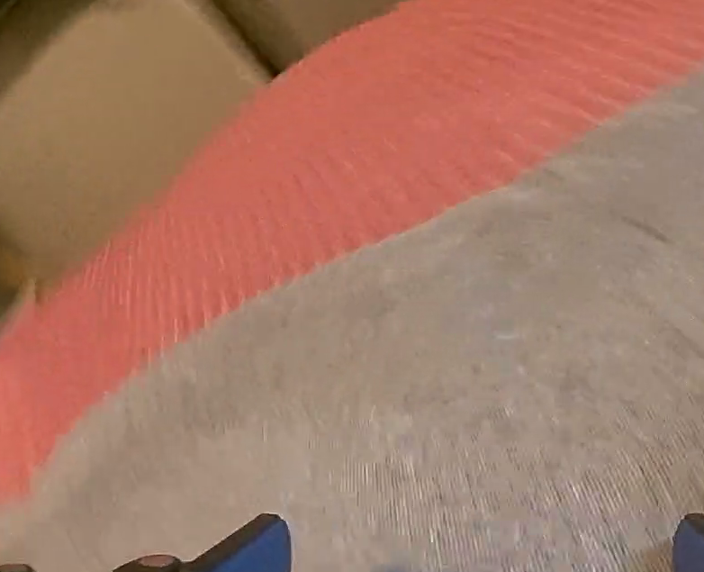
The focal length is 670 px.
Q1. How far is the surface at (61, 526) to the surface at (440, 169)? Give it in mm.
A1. 261 millimetres

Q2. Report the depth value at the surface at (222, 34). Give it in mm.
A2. 1580 millimetres

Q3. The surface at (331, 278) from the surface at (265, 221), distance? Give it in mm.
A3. 181 millimetres

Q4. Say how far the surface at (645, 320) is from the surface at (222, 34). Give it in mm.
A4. 1594 millimetres

